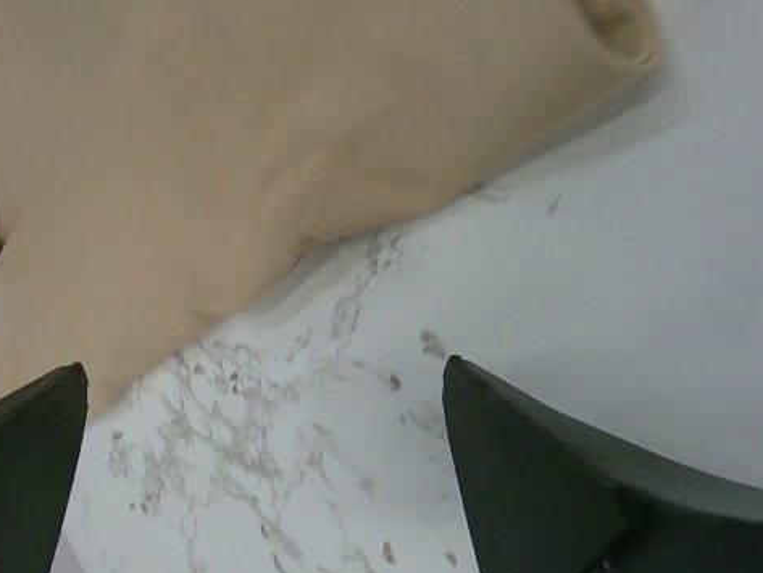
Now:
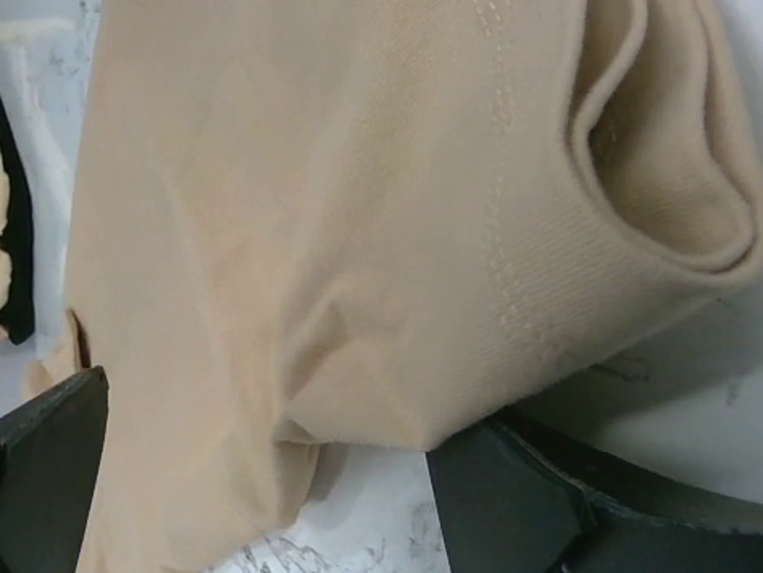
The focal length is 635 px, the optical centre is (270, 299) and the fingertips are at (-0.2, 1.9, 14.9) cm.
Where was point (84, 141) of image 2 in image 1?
out of view
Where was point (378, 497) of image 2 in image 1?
[305, 299]
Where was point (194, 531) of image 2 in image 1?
[135, 345]
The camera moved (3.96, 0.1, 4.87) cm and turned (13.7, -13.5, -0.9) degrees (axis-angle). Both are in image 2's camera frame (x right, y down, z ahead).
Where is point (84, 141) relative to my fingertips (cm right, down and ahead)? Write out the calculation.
In image 1: out of view, so can't triangulate
Depth by eye ≈ 32.8 cm
Right of the camera = (x - centre x) × depth / focal length = (84 - 270) × 32.8 / 635 = -9.6 cm
Down from the camera = (y - centre y) × depth / focal length = (141 - 299) × 32.8 / 635 = -8.2 cm
Offset = (right, down, depth) - fingertips = (-9.6, -8.2, 32.8) - (-0.2, 1.9, 14.9) = (-9.4, -10.1, 17.9) cm
Between the fingers? no
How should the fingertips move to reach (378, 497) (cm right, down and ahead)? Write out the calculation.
In image 1: (305, 299)
Lens distortion: small
With the camera's turn undone = (305, 299) rotated by (-13.7, 13.5, 0.9) degrees = (463, 460)
Parallax in x = 463 - 378 = 85 px
Pixels from centre = 463 - 270 = 193 px
Depth = (focal length × move right - pixels from centre × move ahead) / parallax = (635 × 3.96 - 193 × 4.87) / 85 = (2514.6 - 939.91) / 85 = 1574.69 / 85 = 18.5 cm
Right of the camera = (x - centre x) × depth / focal length = (378 - 270) × 18.5 / 635 = 3.1 cm
Down from the camera = (y - centre y) × depth / focal length = (497 - 299) × 18.5 / 635 = 5.8 cm
Offset = (right, down, depth) - fingertips = (3.1, 5.8, 18.5) - (-0.2, 1.9, 14.9) = (3.3, 3.9, 3.6) cm
Between the fingers? no
